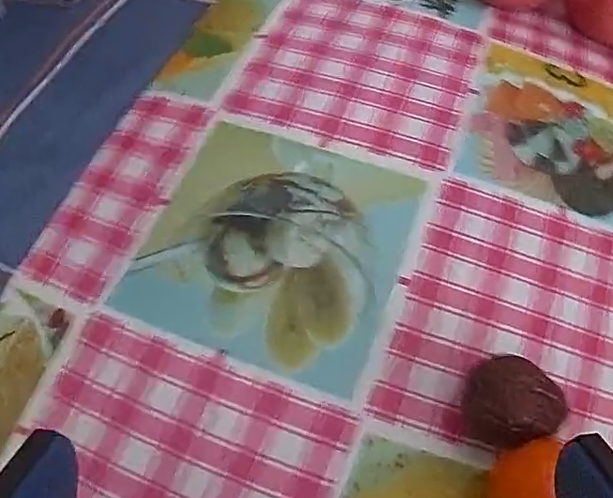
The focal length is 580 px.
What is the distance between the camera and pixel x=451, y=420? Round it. Approx. 22 centimeters.
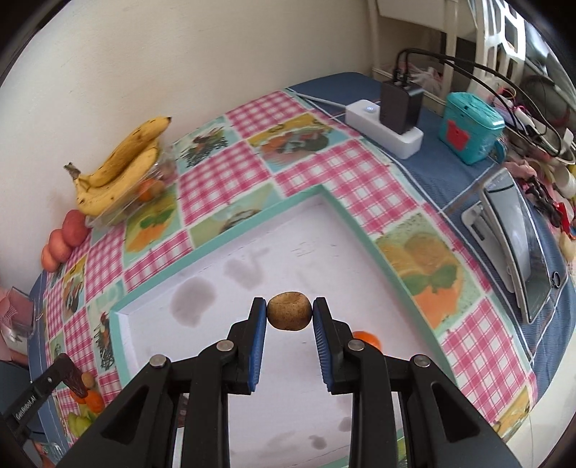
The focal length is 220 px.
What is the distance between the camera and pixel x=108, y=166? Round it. Approx. 25 centimeters.
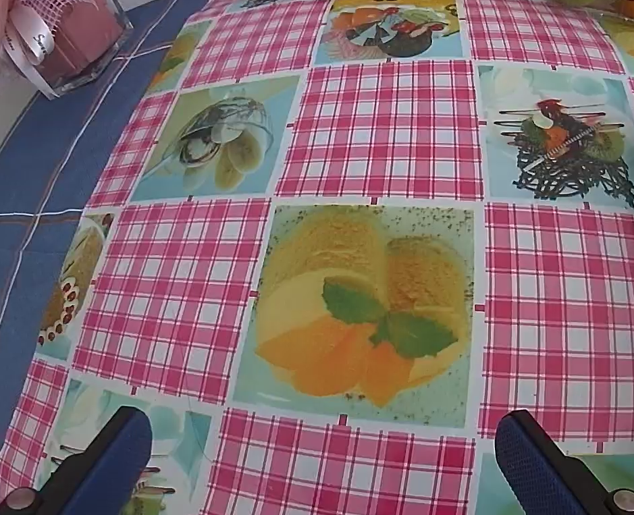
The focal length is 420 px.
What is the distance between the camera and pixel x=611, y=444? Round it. Approx. 14 centimeters.
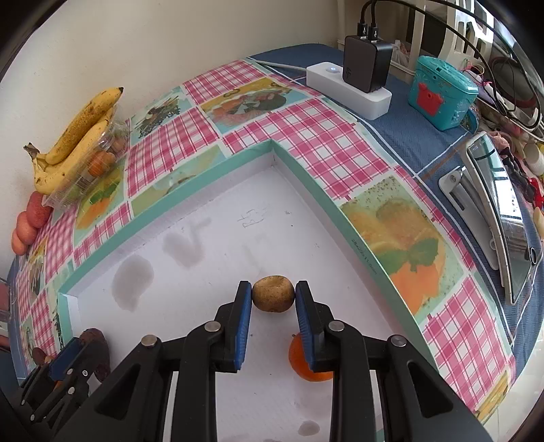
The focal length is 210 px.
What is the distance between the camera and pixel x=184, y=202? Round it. Approx. 17 centimeters.
